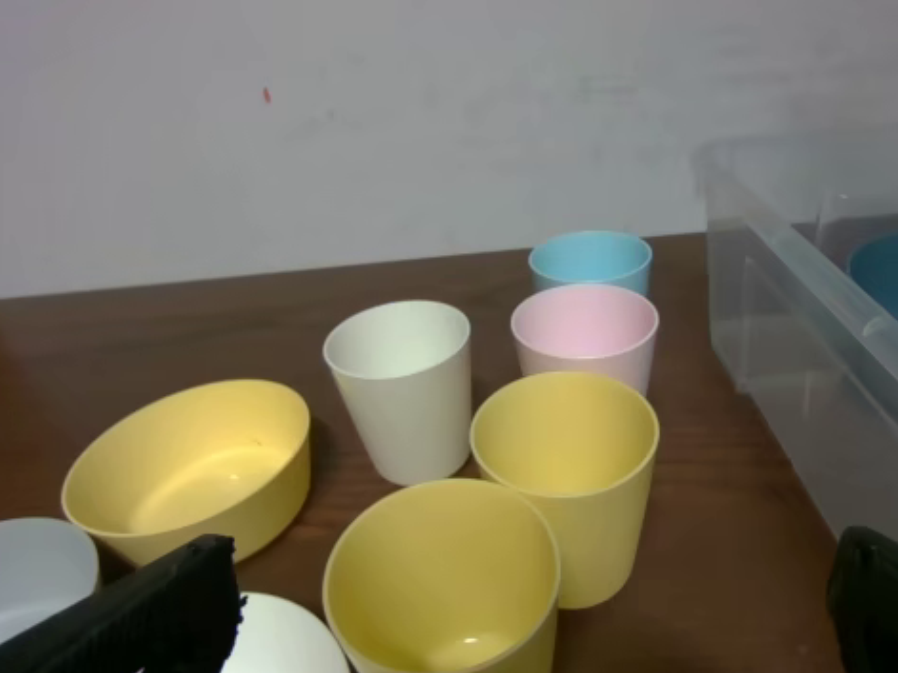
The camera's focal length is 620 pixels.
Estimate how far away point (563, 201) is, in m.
0.59
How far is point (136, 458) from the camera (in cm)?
34.5
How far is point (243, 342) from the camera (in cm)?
50.8
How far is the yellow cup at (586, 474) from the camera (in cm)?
26.8
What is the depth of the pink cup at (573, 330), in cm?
33.4
